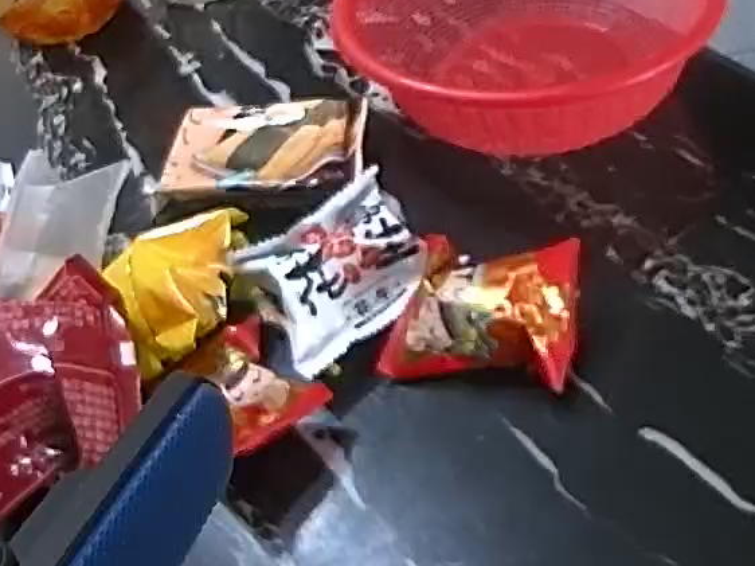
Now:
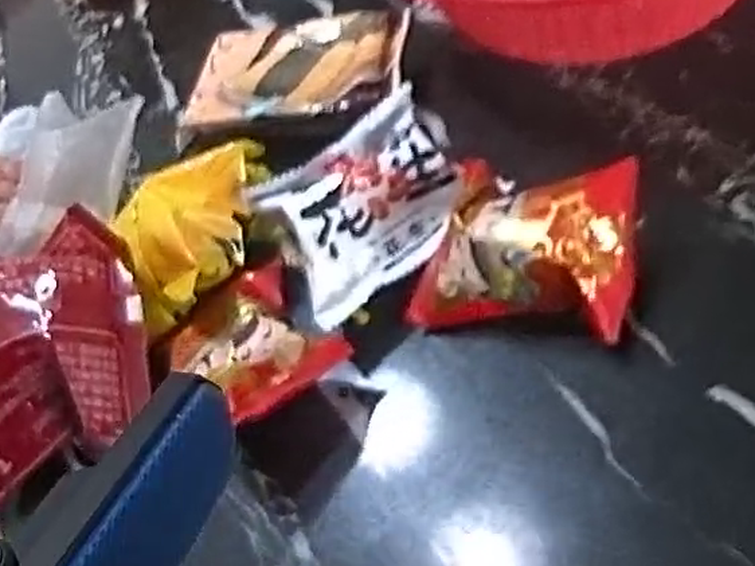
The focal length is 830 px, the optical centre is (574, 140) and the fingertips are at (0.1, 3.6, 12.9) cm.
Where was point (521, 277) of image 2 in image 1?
[482, 334]
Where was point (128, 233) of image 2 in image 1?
[121, 285]
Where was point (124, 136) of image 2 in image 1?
[111, 196]
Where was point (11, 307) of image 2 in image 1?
[11, 346]
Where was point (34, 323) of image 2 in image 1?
[33, 362]
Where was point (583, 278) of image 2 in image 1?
[537, 337]
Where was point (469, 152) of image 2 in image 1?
[430, 228]
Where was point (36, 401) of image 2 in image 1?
[31, 435]
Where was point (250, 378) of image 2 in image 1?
[242, 417]
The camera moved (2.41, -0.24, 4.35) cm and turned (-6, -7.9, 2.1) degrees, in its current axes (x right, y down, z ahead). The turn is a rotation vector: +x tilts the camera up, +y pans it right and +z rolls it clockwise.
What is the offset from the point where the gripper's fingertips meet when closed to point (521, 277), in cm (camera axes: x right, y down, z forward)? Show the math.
Match in image 1: (482, 334)
Lens distortion: small
Corrected for the turn = (482, 334) rotated by (6, 7.9, -2.1) degrees = (603, 244)
Shift in x = 603 - 521 = 82 px
Pixels from centre = 603 - 574 = 29 px
Depth = (focal length * move right - pixels from centre * move ahead) / shift = (830 * 2.41 - 29 * 4.35) / 82 = (2000.3 - 126.15) / 82 = 1874.15 / 82 = 22.9 cm
Right of the camera = (x - centre x) * depth / focal length = (521 - 574) * 22.9 / 830 = -1.5 cm
Down from the camera = (y - centre y) * depth / focal length = (277 - 140) * 22.9 / 830 = 3.8 cm
From the fingertips = (right, down, depth) - fingertips = (-1.5, 3.8, 22.9) - (0.1, 3.6, 12.9) = (-1.6, 0.2, 10.0) cm
Would the fingertips close on that exact spot? no
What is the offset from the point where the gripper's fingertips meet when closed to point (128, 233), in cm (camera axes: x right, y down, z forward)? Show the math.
Match in image 1: (121, 285)
Lens distortion: noticeable, but triangulation still works here
Corrected for the turn = (121, 285) rotated by (6, 7.9, -2.1) degrees = (268, 204)
Shift in x = 268 - 128 = 140 px
Pixels from centre = 268 - 574 = -306 px
Depth = (focal length * move right - pixels from centre * move ahead) / shift = (830 * 2.41 - (-306) * 4.35) / 140 = (2000.3 - (-1331.1)) / 140 = 3331.4 / 140 = 23.8 cm
Right of the camera: about -14.3 cm
Down from the camera: about 3.0 cm
From the fingertips = (right, down, depth) - fingertips = (-14.3, 3.0, 23.8) - (0.1, 3.6, 12.9) = (-14.4, -0.6, 10.9) cm
Would the fingertips close on that exact spot? no
